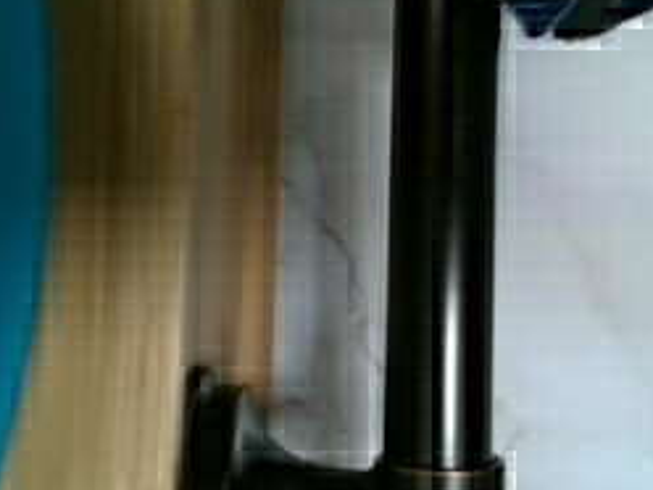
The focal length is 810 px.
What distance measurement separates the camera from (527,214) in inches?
10.39

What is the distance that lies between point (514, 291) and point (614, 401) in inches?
1.91

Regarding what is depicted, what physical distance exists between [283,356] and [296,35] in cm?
10.5

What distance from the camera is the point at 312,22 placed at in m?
0.269

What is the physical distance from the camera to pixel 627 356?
26.1cm

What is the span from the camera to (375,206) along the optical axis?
265 mm

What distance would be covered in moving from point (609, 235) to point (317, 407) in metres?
0.111

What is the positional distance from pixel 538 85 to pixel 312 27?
0.255 feet

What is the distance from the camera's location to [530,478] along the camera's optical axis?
259mm

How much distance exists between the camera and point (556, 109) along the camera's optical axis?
0.873 ft

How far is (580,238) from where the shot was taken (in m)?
0.263

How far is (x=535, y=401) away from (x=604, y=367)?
1.00 inches

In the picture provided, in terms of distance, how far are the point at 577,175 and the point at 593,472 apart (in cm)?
9.7

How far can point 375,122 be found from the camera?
10.49 inches

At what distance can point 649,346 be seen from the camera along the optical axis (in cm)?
26.1

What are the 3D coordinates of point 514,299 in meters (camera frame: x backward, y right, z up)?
(-0.262, 0.062, -0.018)

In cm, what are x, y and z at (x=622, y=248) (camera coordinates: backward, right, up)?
(-26.3, 9.8, -0.1)

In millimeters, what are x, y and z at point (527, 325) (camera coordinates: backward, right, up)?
(-262, 66, -26)
